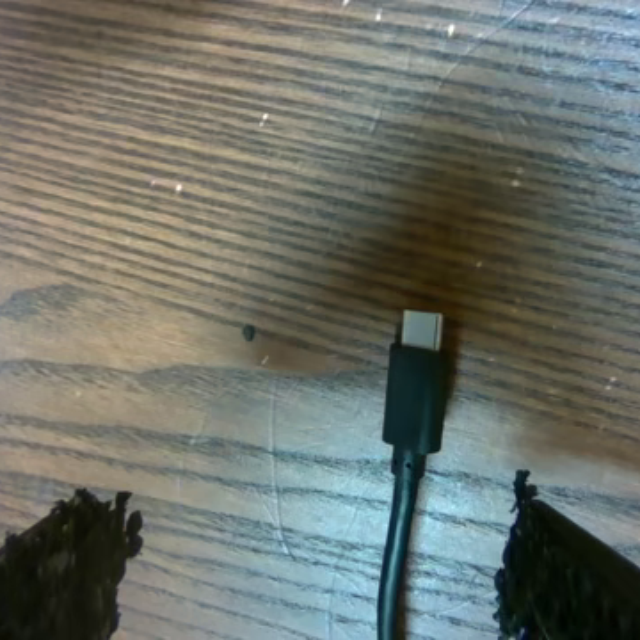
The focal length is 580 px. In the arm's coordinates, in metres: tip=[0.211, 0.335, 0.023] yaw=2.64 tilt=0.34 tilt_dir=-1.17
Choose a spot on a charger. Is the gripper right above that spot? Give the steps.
Charger: at (415, 400)
Going straight down, the gripper lands at: (360, 446)
Error right in the picture ≈ 0.012 m
Error up in the picture ≈ 0.015 m
Picture right, in the arm's axes = (cos(yaw), sin(yaw)) = (cos(2.64), sin(2.64)) = (-0.877, 0.481)
Picture up, in the arm's axes = (-sin(yaw), cos(yaw)) = (-0.481, -0.877)
Move = error right × picture right + error up × picture up = 0.012 × (-0.877, 0.481) + 0.015 × (-0.481, -0.877) = (-0.018, -0.007) m
Goal = tip + move = (0.211, 0.335) + (-0.018, -0.007) = (0.193, 0.328) m
Distance to move = √((-0.018)² + (-0.007)²) = 0.019 m
Lined up (within 0.02 m)? 0.019 < 0.02, so yes
